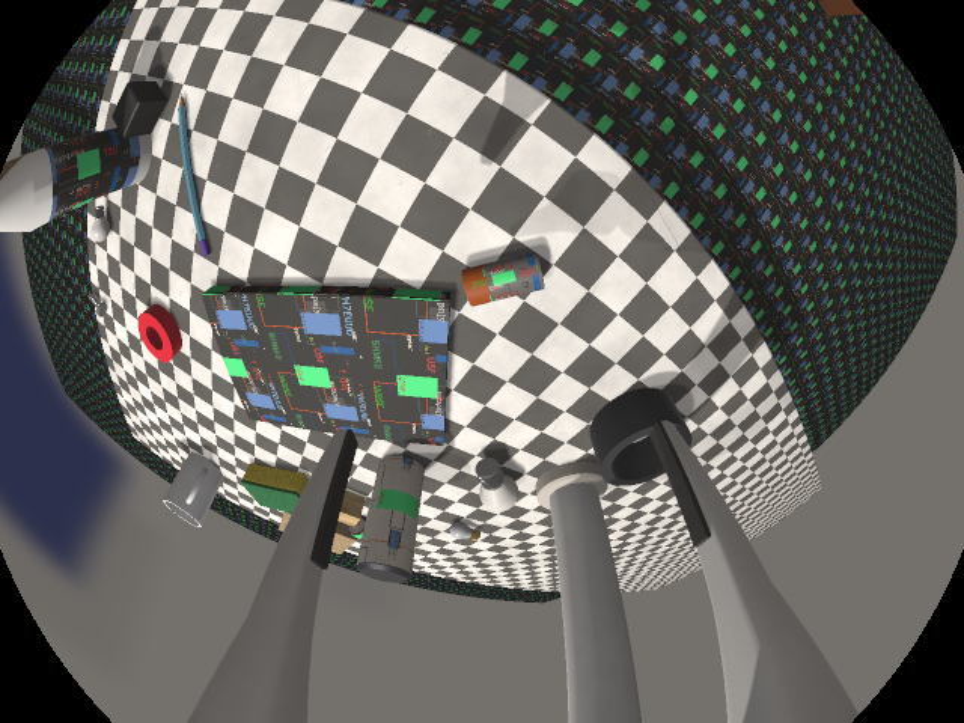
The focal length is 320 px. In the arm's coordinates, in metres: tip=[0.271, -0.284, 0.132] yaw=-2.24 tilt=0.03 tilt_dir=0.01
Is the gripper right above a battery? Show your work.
Battery: pixel (502, 279)
Where the gripper would land: (495, 282)
Error right in the image ≈ 0.004 m
Error up in the image ≈ 0.002 m
Image right, in the arm's axes = (cos(yaw), sin(yaw)) = (cos(-2.24), sin(-2.24)) = (-0.620, -0.784)
Image up, in the arm's axes = (-sin(yaw), cos(yaw)) = (0.784, -0.620)
Move = error right × image right + error up × image up = 0.004 × (-0.620, -0.784) + 0.002 × (0.784, -0.620) = (-0.001, -0.004) m
New position = tip + move = (0.271, -0.284) + (-0.001, -0.004) = (0.270, -0.288) m
Distance to move = √((-0.001)² + (-0.004)²) = 0.004 m
Lined up (within 0.02 m)? 0.004 < 0.02, so yes
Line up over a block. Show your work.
Block: pixel (351, 508)
Where the gripper would land: (495, 282)
Error right in the image ≈ -0.186 m
Error up in the image ≈ -0.306 m
Image right, in the arm's axes = (cos(yaw), sin(yaw)) = (cos(-2.24), sin(-2.24)) = (-0.620, -0.784)
Image up, in the arm's axes = (-sin(yaw), cos(yaw)) = (0.784, -0.620)
Move = error right × image right + error up × image up = -0.186 × (-0.620, -0.784) + (-0.306) × (0.784, -0.620) = (-0.125, 0.336) m
New position = tip + move = (0.271, -0.284) + (-0.125, 0.336) = (0.146, 0.052) m
Distance to move = √((-0.125)² + 0.336²) = 0.358 m
Lined up before moving (within 0.02 m)? 0.358 ≥ 0.02, so no
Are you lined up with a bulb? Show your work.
Bulb: pixel (496, 485)
Where the gripper would land: (495, 282)
Error right in the image ≈ 0.005 m
Error up in the image ≈ -0.216 m
Image right, in the arm's axes = (cos(yaw), sin(yaw)) = (cos(-2.24), sin(-2.24)) = (-0.620, -0.784)
Image up, in the arm's axes = (-sin(yaw), cos(yaw)) = (0.784, -0.620)
Move = error right × image right + error up × image up = 0.005 × (-0.620, -0.784) + (-0.216) × (0.784, -0.620) = (-0.172, 0.130) m
New position = tip + move = (0.271, -0.284) + (-0.172, 0.130) = (0.099, -0.154) m
Distance to move = √((-0.172)² + 0.130²) = 0.216 m
Lined up (within 0.02 m)? 0.216 ≥ 0.02, so no
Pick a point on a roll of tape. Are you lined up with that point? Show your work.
Roll of tape: pixel (627, 427)
Where the gripper would land: (495, 282)
Error right in the image ≈ 0.118 m
Error up in the image ≈ -0.123 m
Image right, in the arm's axes = (cos(yaw), sin(yaw)) = (cos(-2.24), sin(-2.24)) = (-0.620, -0.784)
Image up, in the arm's axes = (-sin(yaw), cos(yaw)) = (0.784, -0.620)
Move = error right × image right + error up × image up = 0.118 × (-0.620, -0.784) + (-0.123) × (0.784, -0.620) = (-0.170, -0.016) m
New position = tip + move = (0.271, -0.284) + (-0.170, -0.016) = (0.101, -0.300) m
Distance to move = √((-0.170)² + (-0.016)²) = 0.171 m
Lined up (within 0.02 m)? 0.171 ≥ 0.02, so no
